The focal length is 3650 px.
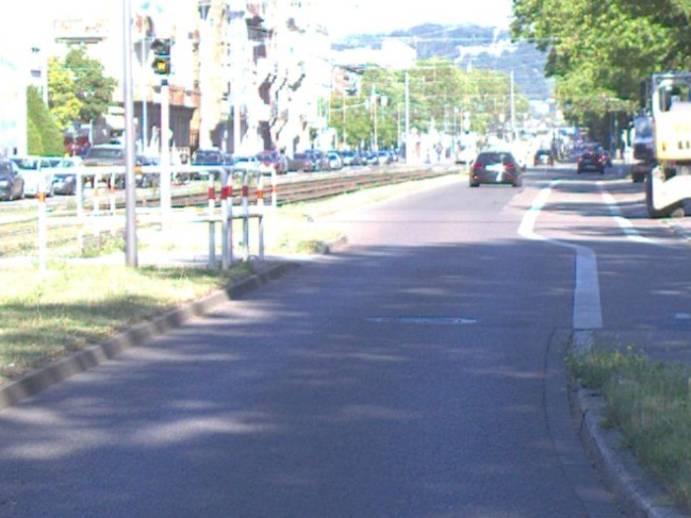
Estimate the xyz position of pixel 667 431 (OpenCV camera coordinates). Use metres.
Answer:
(1.59, 0.85, 18.16)

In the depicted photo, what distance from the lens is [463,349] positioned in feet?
90.2

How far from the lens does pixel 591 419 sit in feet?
68.5

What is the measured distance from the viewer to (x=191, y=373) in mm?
24329

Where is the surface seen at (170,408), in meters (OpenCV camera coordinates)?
(-1.02, 0.88, 21.33)

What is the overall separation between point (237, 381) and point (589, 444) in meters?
4.96

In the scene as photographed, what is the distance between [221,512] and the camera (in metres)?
15.8

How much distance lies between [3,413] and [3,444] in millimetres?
1380

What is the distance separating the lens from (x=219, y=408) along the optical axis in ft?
70.2

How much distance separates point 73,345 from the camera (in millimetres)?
24647

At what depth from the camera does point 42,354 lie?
23.5m

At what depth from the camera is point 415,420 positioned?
20.7 metres

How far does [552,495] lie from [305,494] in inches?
44.5

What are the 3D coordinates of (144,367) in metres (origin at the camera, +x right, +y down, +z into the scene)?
(-1.37, 0.74, 24.91)

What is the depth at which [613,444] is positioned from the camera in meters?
19.3
